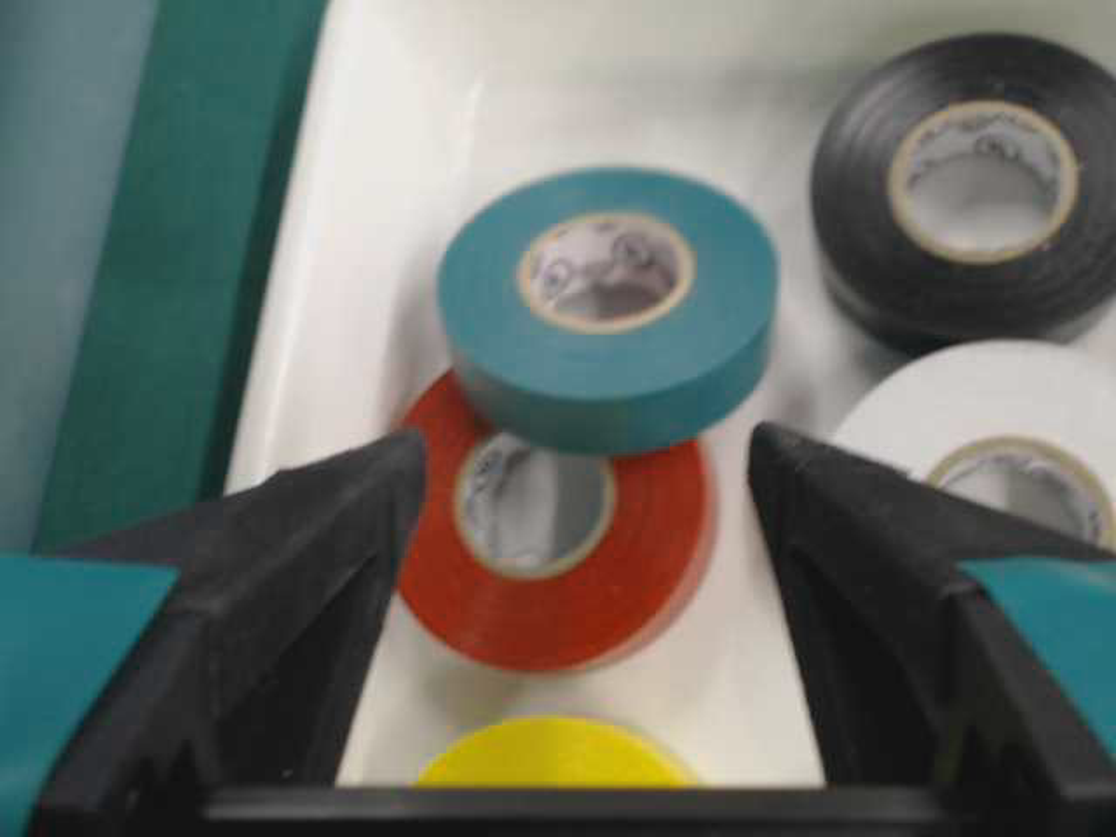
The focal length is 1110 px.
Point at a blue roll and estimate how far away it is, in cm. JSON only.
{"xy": [605, 295], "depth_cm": 23.1}
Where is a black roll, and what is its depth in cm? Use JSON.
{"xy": [919, 297], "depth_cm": 22.2}
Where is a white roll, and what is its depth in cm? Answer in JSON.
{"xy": [1001, 422], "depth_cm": 21.2}
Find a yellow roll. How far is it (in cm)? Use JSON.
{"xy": [529, 750], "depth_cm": 22.2}
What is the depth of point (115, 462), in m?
0.284
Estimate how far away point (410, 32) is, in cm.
26.2
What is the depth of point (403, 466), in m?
0.162
